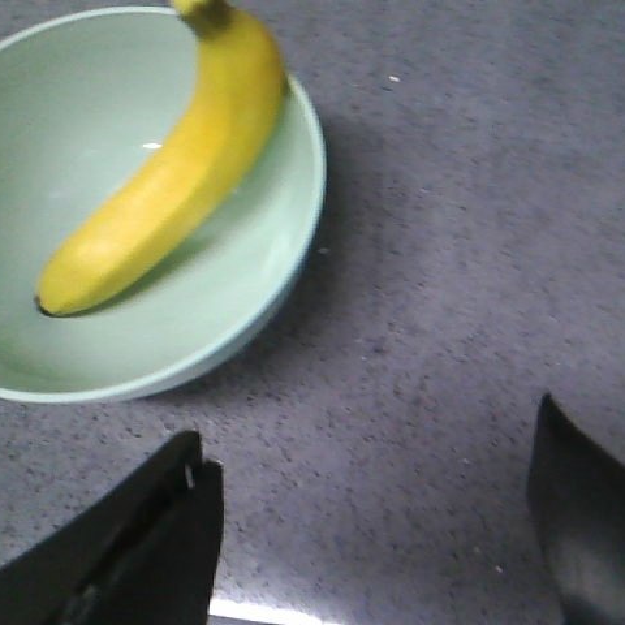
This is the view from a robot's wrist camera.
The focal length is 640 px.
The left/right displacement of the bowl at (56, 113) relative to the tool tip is 6.4 inches left.
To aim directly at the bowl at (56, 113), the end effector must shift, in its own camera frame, up.
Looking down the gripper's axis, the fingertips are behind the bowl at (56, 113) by 10.0 inches.
